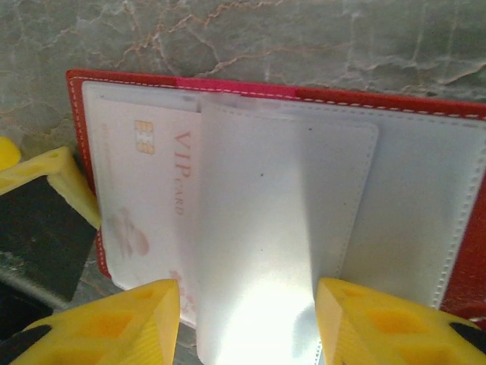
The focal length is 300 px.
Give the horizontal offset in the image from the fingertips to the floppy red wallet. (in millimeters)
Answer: Right by 43 millimeters.
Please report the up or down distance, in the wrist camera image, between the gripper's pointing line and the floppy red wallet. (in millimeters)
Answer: Up by 51 millimeters.
